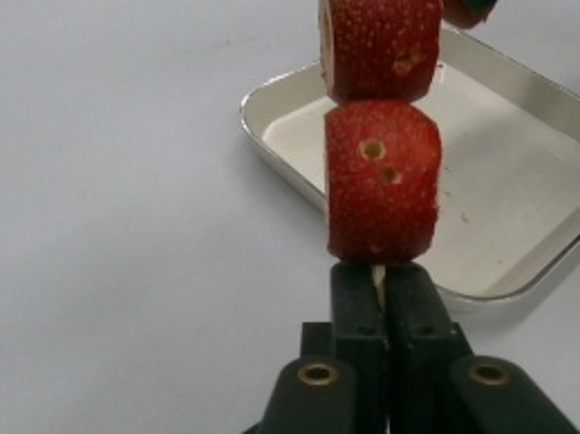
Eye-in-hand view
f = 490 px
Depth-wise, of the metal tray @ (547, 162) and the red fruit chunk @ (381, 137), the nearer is the red fruit chunk.
